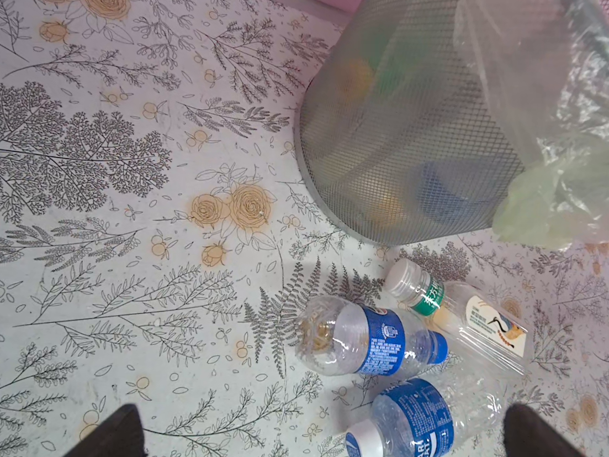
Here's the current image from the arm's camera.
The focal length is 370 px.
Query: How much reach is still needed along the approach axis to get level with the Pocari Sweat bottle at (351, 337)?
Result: 171 mm.
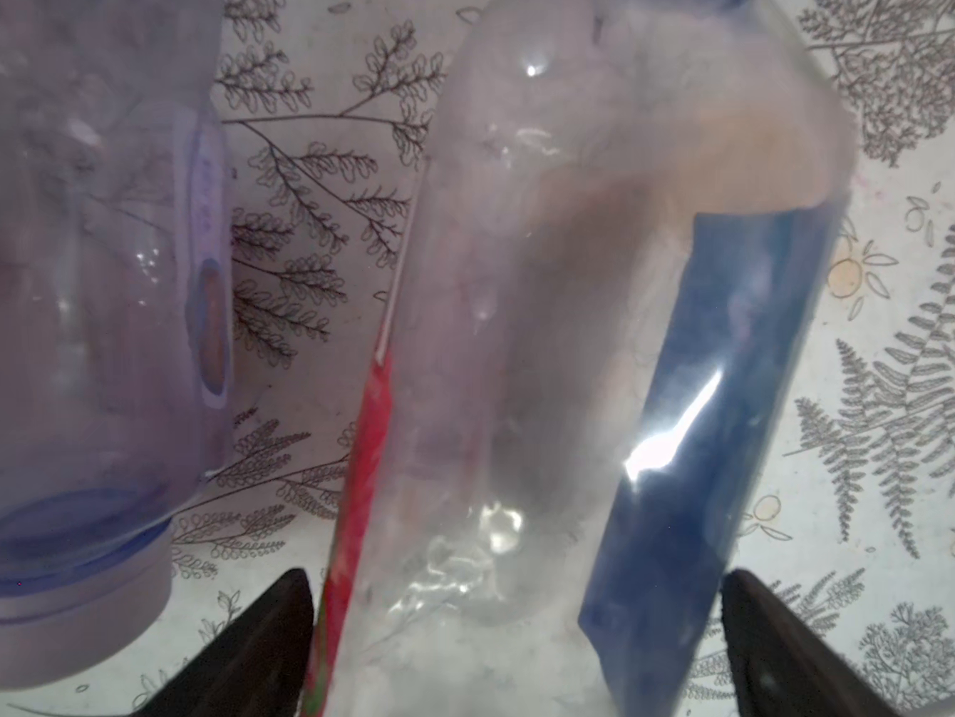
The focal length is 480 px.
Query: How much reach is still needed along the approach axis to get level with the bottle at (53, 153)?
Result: 48 mm.
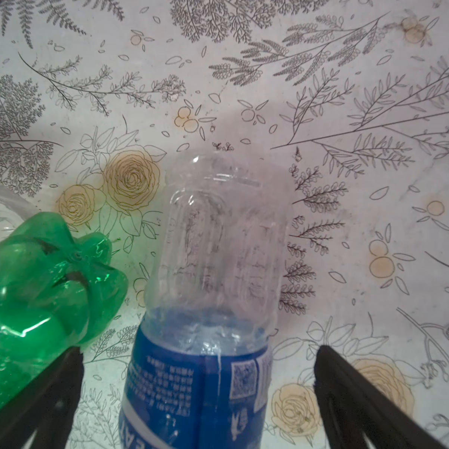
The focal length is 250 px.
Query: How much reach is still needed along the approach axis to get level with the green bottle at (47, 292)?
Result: 15 mm.
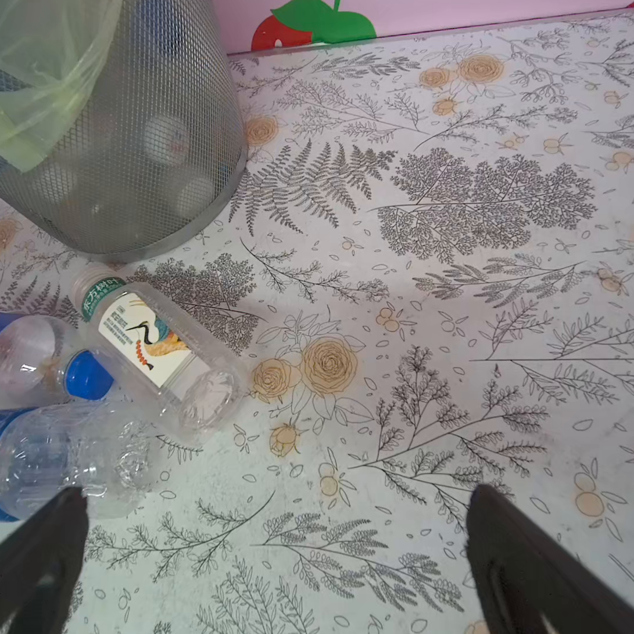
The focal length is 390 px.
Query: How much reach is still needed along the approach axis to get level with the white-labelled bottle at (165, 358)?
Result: 123 mm.
